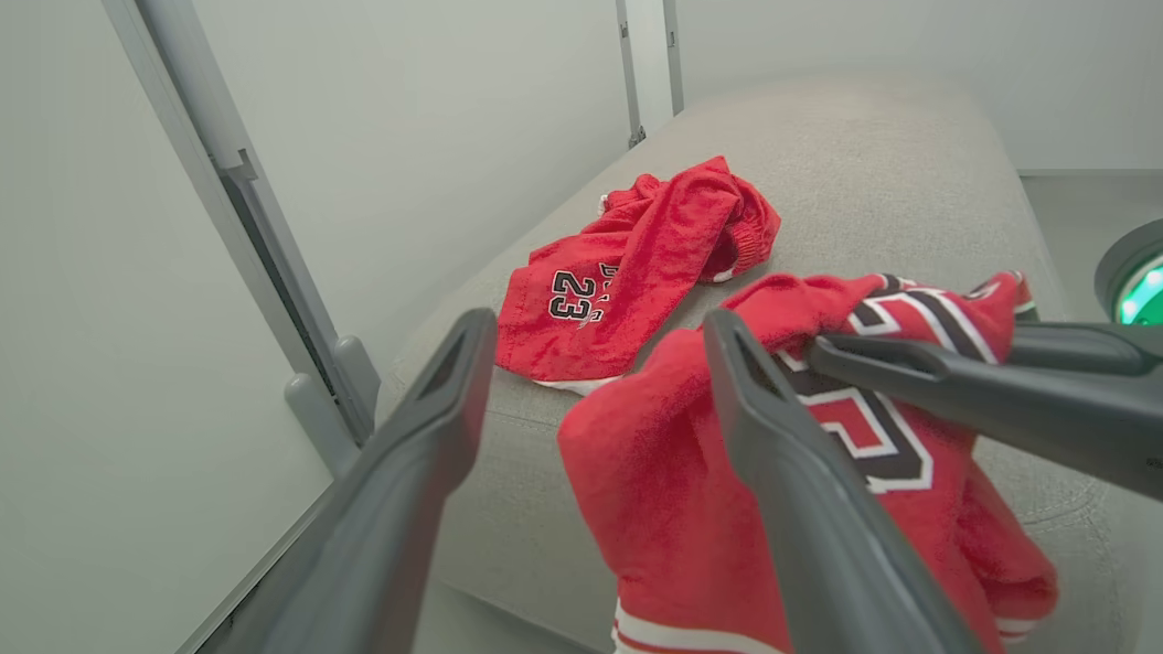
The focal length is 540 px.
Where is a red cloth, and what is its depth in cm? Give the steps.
Pixel: (683, 233)
Edges: (508, 369), (742, 180)
Size in pixels = sqrt((742 - 508)^2 + (369 - 180)^2) = 301 px
Actual size ≈ 22.9 cm
Distance from the camera = focal length * actual size / size in pixels = 540 * 22.9 / 301 = 41.1 cm
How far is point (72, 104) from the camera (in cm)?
43.9
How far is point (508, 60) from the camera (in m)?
0.983
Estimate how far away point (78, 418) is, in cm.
45.8
